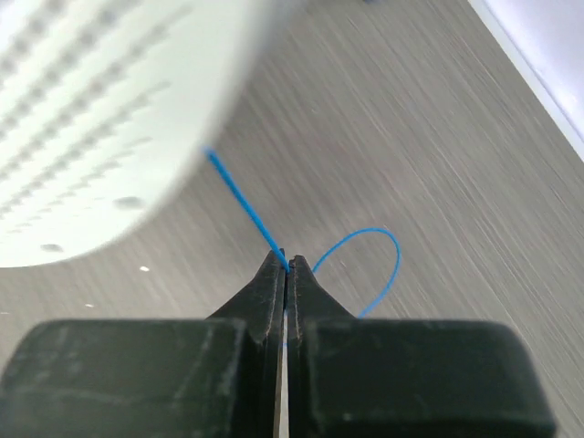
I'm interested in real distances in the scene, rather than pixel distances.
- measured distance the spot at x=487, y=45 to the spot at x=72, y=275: 558 mm
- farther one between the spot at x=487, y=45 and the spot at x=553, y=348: the spot at x=487, y=45
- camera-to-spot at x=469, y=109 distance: 436 mm
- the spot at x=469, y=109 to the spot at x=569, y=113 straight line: 139 mm
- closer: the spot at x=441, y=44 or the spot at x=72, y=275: the spot at x=72, y=275
